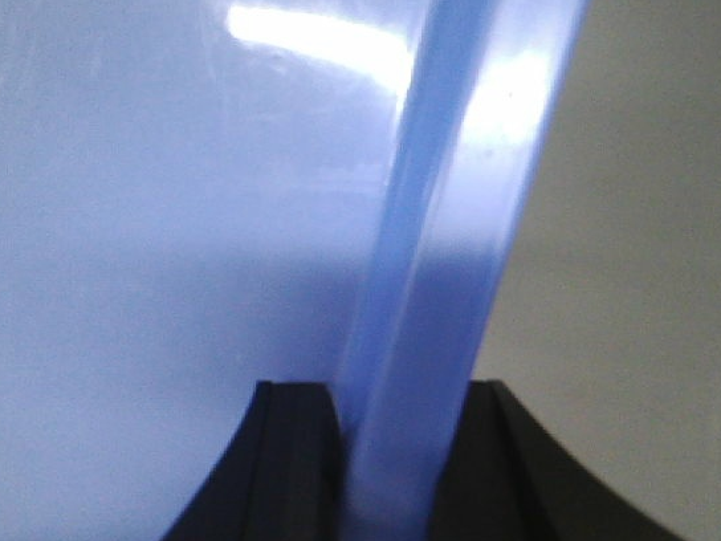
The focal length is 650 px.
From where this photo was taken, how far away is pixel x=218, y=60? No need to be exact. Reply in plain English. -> Maybe 136mm.
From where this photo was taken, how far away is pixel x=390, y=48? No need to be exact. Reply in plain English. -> Maybe 130mm.
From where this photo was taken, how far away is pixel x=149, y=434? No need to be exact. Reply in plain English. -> Maybe 156mm.
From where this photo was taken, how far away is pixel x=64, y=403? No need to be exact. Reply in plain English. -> Maybe 154mm.
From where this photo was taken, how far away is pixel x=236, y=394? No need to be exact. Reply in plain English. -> Maybe 152mm.
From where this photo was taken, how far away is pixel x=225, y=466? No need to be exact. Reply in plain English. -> Maybe 88mm.
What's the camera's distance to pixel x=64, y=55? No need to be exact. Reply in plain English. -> It's roughly 137mm from the lens.
